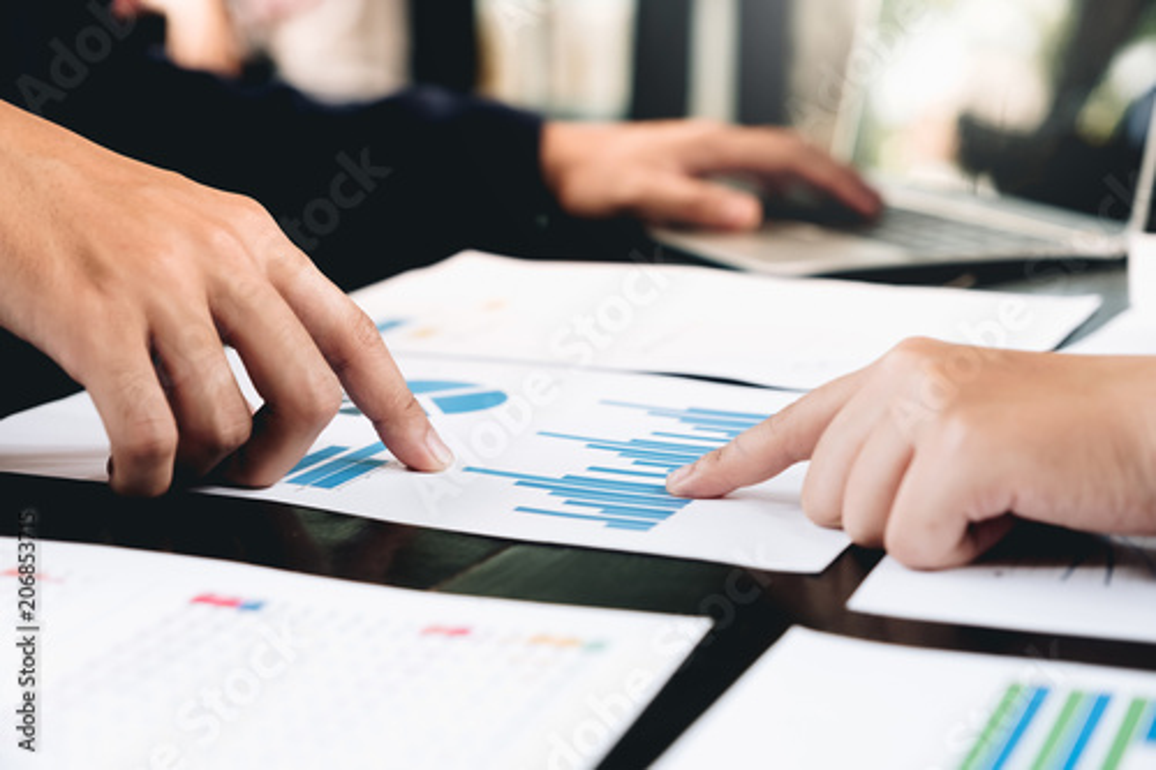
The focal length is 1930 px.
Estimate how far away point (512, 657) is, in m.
0.490
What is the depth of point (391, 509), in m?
0.576
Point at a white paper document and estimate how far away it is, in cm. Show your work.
Location: (694, 315)
Endpoints: (354, 294), (1083, 322)
Apparent span = √((1083 - 354)² + (322 - 294)²) = 730 px
True span ≈ 29.7 cm
Distance = focal length × true span / apparent span = 1930 × 29.7 / 730 = 78.5 cm
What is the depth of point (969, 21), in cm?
99.3
